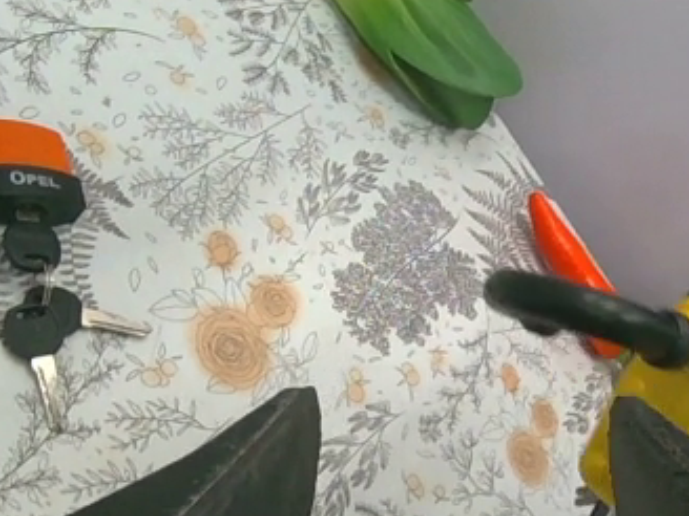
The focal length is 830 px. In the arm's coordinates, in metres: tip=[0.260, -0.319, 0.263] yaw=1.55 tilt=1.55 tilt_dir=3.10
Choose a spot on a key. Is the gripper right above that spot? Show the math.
Key: at (30, 334)
Where the gripper would land: (461, 411)
Error right in the image ≈ -0.029 m
Error up in the image ≈ 0.120 m
Image right, in the arm's axes = (cos(yaw), sin(yaw)) = (cos(1.55), sin(1.55)) = (0.021, 1.000)
Image up, in the arm's axes = (-sin(yaw), cos(yaw)) = (-1.000, 0.021)
Move = error right · image right + error up · image up = -0.029 · (0.021, 1.000) + 0.120 · (-1.000, 0.021) = (-0.121, -0.026) m
Target = tip + move = (0.260, -0.319) + (-0.121, -0.026) = (0.139, -0.345) m
Distance to move = √((-0.121)² + (-0.026)²) = 0.124 m
Lined up (within 0.02 m)? 0.124 ≥ 0.02, so no
